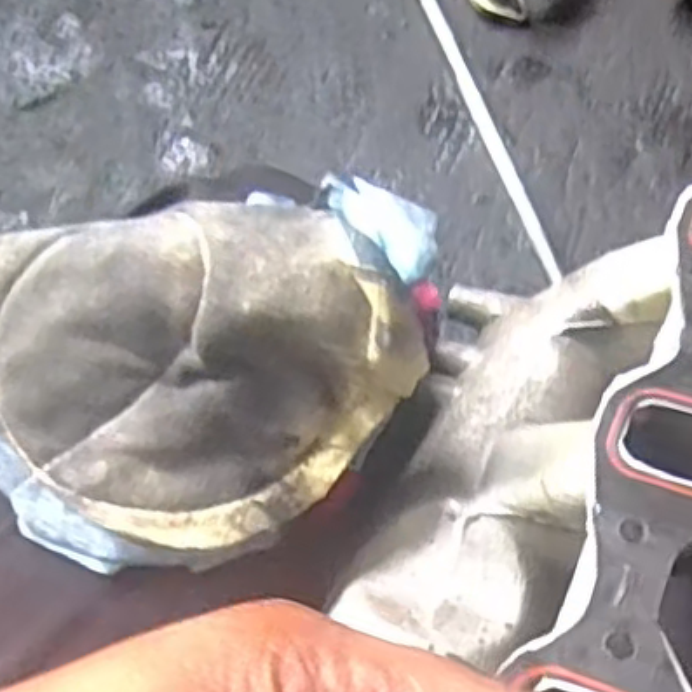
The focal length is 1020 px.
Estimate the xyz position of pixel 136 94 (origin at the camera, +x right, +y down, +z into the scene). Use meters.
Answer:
(-0.191, -0.231, 0.977)

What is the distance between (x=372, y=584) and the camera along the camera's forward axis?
1.178ft

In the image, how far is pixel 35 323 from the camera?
0.360 m

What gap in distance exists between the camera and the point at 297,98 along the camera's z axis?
0.972 m

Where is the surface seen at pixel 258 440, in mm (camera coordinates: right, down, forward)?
(-29, 32, 347)

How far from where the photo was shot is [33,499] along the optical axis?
14.02 inches

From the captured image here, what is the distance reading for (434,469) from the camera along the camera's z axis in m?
0.389

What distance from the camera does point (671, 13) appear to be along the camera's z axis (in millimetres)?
1002

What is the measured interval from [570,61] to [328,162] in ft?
0.845

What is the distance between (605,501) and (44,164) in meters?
0.763

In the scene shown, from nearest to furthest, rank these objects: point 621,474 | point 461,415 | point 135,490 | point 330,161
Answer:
point 621,474
point 135,490
point 461,415
point 330,161

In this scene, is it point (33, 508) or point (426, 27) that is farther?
point (426, 27)

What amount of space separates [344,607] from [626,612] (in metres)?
0.106

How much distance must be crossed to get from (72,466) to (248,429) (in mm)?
61

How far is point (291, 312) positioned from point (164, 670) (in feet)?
0.533

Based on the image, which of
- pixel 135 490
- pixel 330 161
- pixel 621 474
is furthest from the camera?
pixel 330 161

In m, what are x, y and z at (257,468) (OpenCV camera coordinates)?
(-0.030, 0.042, 0.349)

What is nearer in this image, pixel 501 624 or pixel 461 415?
pixel 501 624

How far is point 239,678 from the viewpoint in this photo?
0.568ft

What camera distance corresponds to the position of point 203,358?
0.343 metres

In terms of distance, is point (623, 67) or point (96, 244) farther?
point (623, 67)

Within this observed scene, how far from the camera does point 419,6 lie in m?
1.003

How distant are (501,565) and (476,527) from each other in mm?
17
